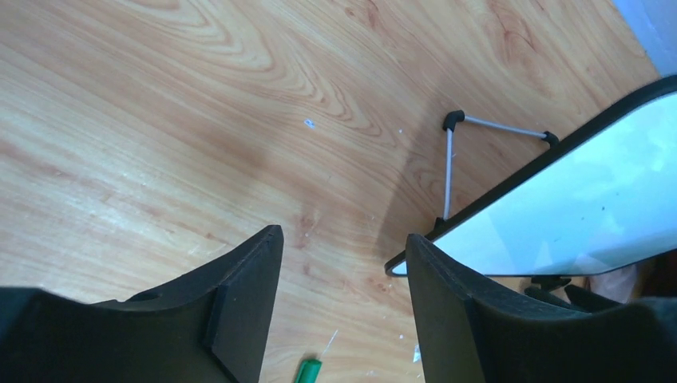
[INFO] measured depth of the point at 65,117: 19.5 cm
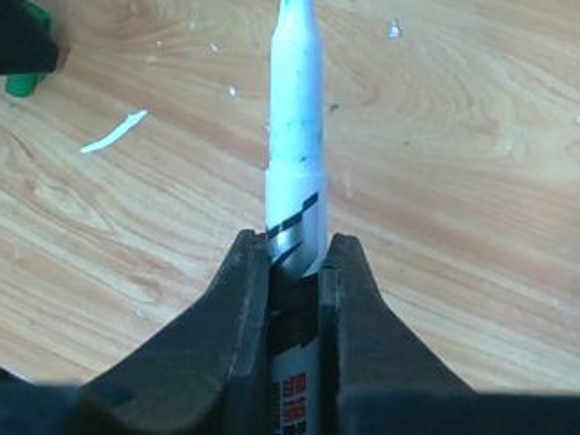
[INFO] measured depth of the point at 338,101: 31.1 cm
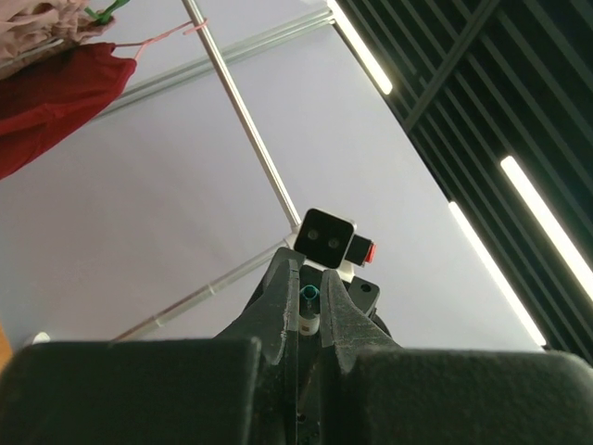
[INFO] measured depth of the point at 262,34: 96.7 cm
